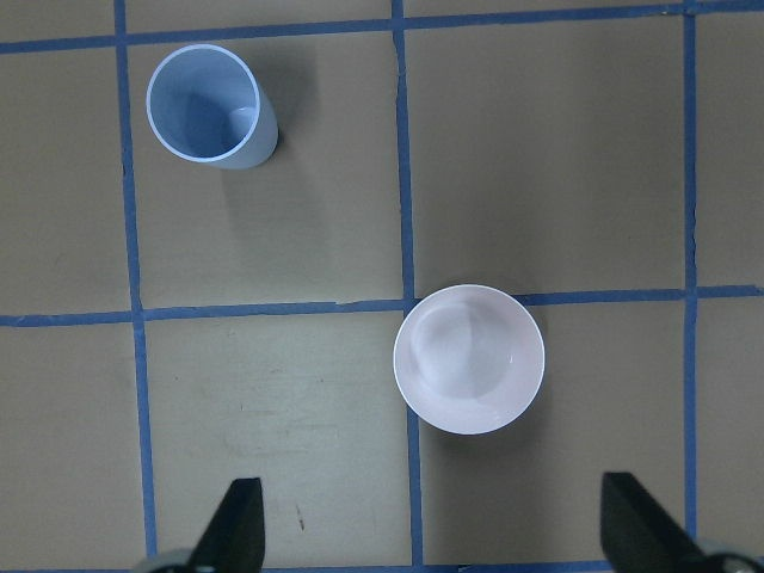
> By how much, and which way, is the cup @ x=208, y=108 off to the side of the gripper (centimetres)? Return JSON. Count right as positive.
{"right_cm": -16.0}
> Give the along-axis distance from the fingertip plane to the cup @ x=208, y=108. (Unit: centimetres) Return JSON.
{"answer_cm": 31.9}
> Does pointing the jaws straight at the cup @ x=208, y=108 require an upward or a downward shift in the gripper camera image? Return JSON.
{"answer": "up"}
